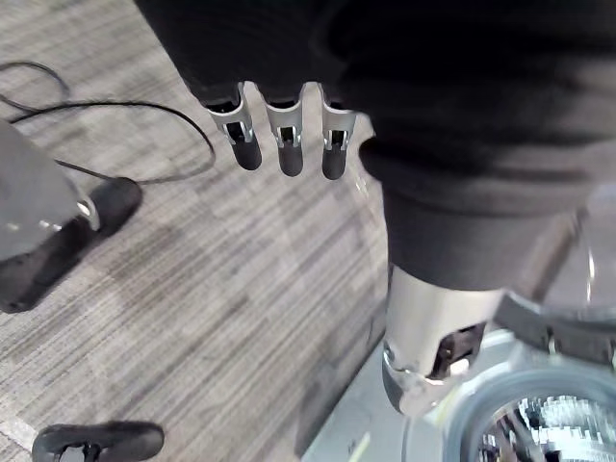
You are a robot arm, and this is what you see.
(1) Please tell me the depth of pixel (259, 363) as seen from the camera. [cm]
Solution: About 60.8 cm
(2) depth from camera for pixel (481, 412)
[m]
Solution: About 0.487 m
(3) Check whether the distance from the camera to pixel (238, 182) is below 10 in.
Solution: No
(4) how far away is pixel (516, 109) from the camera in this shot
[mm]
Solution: About 37 mm
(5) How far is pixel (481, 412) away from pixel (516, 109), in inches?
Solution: About 23.8 in
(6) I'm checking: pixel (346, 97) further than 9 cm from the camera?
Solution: No
